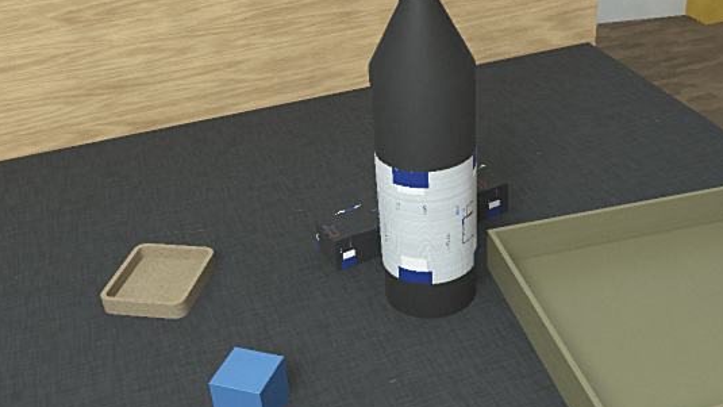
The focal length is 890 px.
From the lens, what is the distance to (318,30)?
3.926 ft

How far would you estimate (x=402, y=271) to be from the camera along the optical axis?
2.615ft

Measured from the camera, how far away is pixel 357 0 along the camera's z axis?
1.194 metres

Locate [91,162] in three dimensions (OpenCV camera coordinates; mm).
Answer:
(-334, -50, 1124)

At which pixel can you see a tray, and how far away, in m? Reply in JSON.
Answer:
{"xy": [158, 280], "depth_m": 0.894}

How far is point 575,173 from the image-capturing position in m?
1.016

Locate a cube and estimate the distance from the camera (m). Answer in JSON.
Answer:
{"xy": [250, 390], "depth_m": 0.690}

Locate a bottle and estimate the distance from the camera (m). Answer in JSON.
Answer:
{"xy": [425, 152], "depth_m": 0.724}

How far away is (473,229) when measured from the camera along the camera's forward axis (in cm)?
79.3

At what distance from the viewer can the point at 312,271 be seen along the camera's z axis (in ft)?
2.929

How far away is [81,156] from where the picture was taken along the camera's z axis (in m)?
1.141

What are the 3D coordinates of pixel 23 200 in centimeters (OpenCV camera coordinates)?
(-39.1, -0.3, 105.6)

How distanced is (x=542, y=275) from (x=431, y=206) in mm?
168

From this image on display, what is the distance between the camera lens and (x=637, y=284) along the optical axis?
82.8 centimetres
